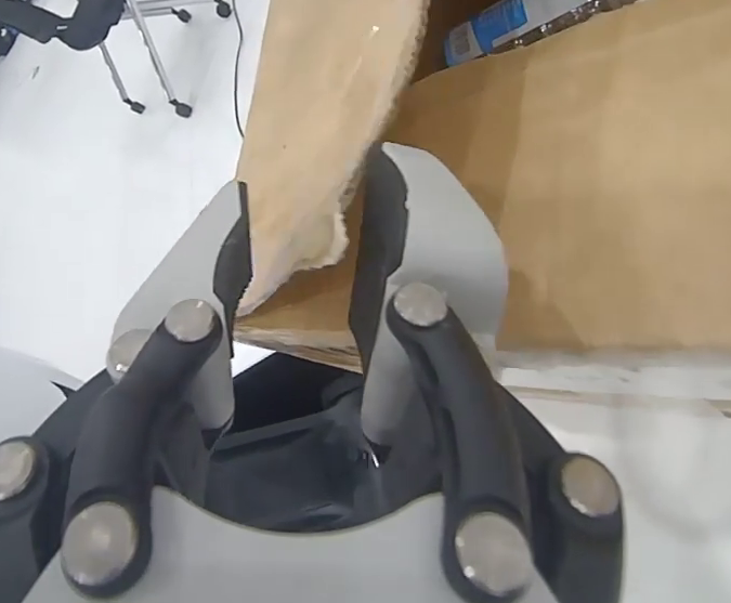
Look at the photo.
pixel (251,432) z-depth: 80.6 centimeters.
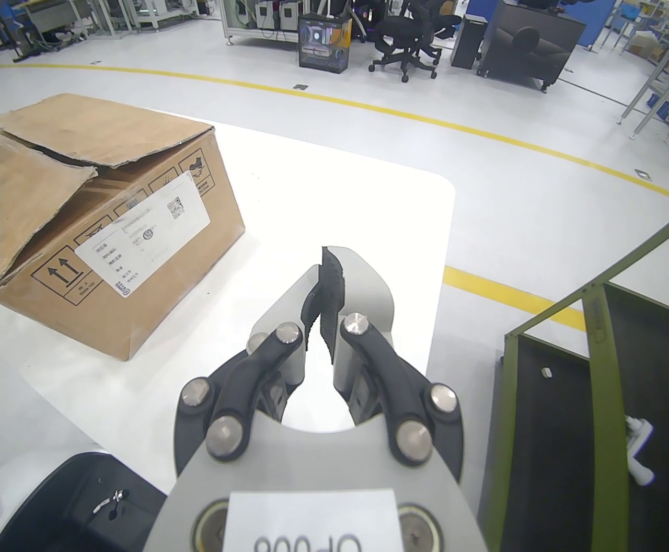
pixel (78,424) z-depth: 25.0 centimeters.
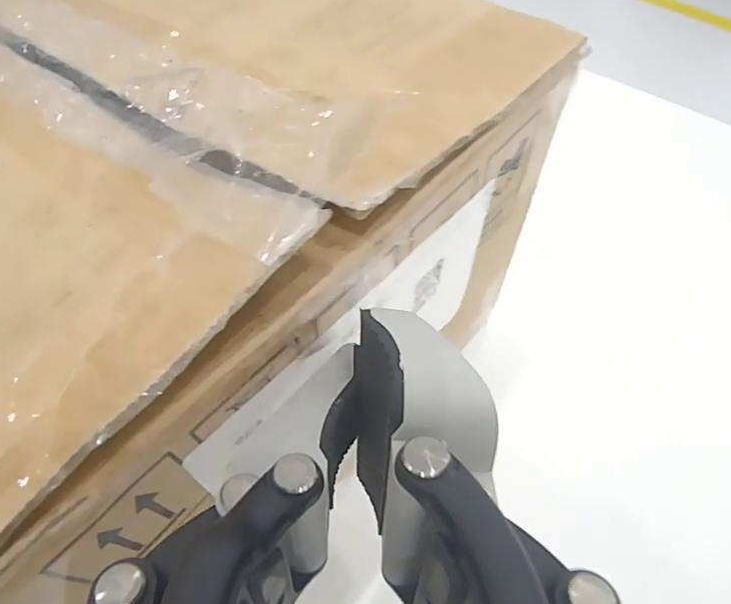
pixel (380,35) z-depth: 16.7 centimeters.
